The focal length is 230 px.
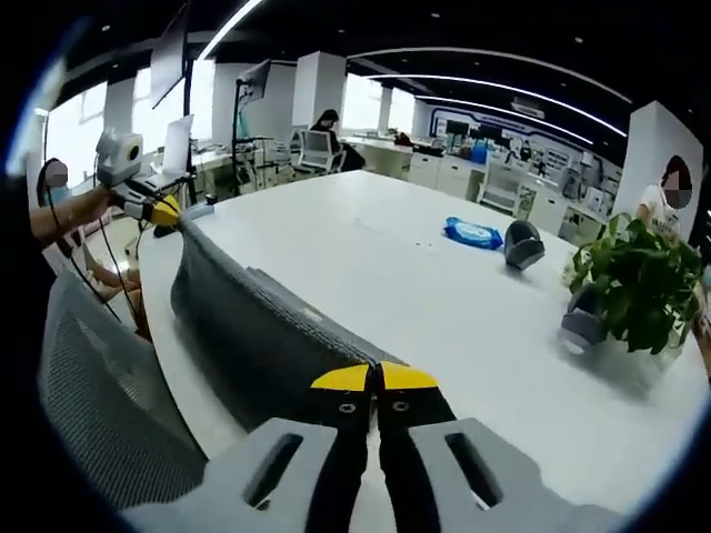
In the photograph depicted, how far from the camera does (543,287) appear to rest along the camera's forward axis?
0.467 m

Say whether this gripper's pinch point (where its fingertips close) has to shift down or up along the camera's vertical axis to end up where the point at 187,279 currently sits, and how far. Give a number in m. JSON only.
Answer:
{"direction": "up", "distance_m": 0.026}

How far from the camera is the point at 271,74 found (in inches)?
133.89

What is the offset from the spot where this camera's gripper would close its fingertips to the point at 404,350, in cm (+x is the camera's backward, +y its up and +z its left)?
(-18.2, -7.3, -4.0)

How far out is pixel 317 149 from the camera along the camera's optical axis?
275.8 centimetres

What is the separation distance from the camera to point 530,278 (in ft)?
1.626

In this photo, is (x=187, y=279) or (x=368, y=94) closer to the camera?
(x=187, y=279)

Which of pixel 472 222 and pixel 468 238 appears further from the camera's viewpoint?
pixel 472 222

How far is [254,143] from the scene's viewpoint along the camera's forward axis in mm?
2075

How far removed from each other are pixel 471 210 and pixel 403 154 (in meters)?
2.978

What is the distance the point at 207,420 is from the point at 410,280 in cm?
41.4

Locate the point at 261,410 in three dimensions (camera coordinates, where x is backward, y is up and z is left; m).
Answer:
(-0.207, -0.174, 0.122)

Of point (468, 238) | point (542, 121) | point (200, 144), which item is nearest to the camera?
point (468, 238)

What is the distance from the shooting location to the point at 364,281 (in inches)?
17.14

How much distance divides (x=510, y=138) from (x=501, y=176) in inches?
171.68

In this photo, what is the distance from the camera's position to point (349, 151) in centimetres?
300.0

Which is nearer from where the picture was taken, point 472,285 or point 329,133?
point 472,285

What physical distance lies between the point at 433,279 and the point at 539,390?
298 mm

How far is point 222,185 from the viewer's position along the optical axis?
7.713 ft

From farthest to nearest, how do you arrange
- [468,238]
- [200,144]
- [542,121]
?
[542,121]
[200,144]
[468,238]

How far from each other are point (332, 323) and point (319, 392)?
0.876 feet

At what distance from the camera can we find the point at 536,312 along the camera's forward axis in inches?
15.25

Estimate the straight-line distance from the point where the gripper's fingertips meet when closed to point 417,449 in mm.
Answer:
82

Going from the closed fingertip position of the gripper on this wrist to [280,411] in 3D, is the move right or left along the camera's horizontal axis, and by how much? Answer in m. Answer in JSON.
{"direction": "left", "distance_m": 0.100}

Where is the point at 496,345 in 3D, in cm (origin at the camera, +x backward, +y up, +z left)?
(-31.8, -14.0, -20.5)

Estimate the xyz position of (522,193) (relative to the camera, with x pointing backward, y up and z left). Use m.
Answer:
(-2.159, 0.735, -1.739)

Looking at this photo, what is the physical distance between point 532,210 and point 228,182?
349.3 centimetres
